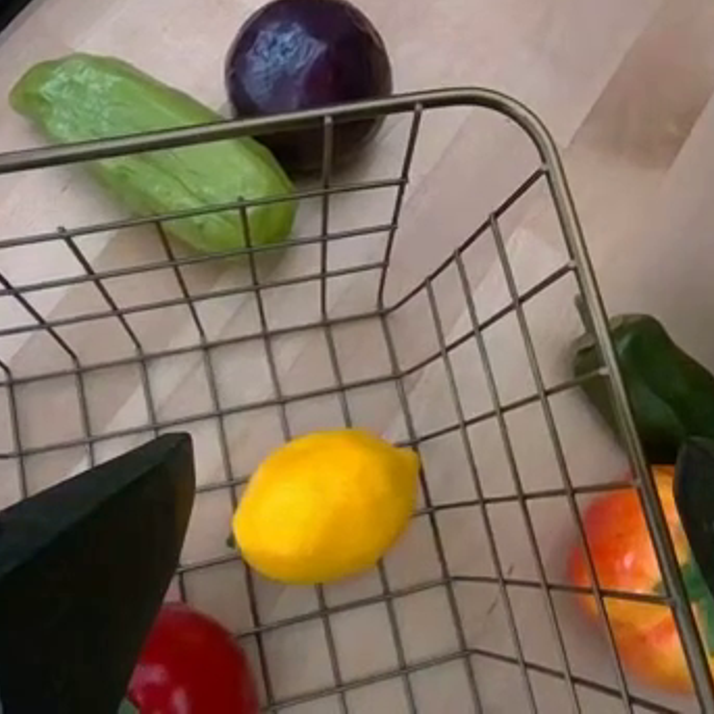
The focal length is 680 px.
1. How far is it, along the gripper's heading, from the fingertips to the lemon at pixel (x=323, y=508)? Reply in plain English.
Something like 10.2 cm.
2. What left-right shift would put the TCP in line with the lemon at pixel (x=323, y=508)? Reply in plain English.
My estimate is 3.0 cm to the left.
